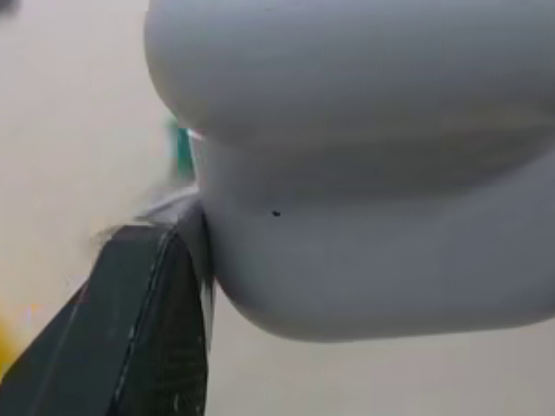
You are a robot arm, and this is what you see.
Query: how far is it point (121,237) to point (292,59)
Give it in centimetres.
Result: They're about 2.8 centimetres apart.
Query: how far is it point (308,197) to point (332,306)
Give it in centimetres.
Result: They're about 1.5 centimetres apart.
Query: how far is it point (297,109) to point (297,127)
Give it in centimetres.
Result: They're about 0.3 centimetres apart.
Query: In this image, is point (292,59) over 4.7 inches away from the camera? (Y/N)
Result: N
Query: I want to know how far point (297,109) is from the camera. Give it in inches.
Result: It's 2.9 inches away.
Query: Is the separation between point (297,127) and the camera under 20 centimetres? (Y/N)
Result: Y
